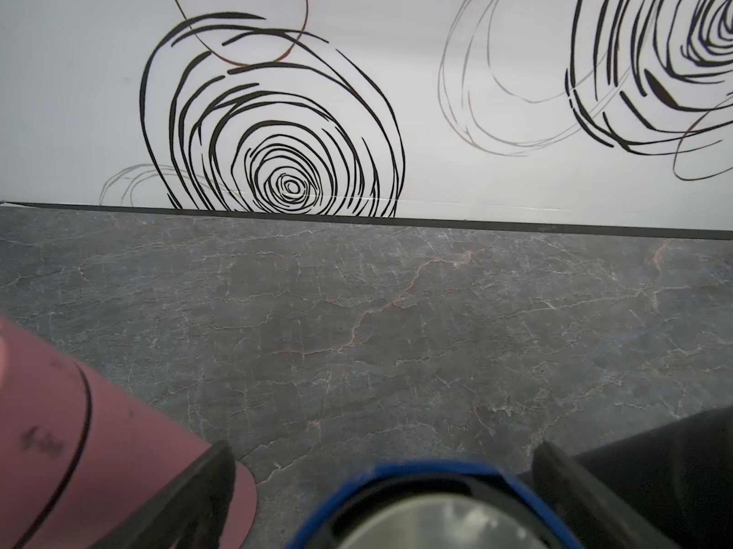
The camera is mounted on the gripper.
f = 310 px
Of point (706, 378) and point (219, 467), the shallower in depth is point (219, 467).
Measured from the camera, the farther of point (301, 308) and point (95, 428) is point (301, 308).
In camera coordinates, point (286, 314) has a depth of 32.9 cm.
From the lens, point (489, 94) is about 33.6 cm away.
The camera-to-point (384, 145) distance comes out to 38.3 cm.
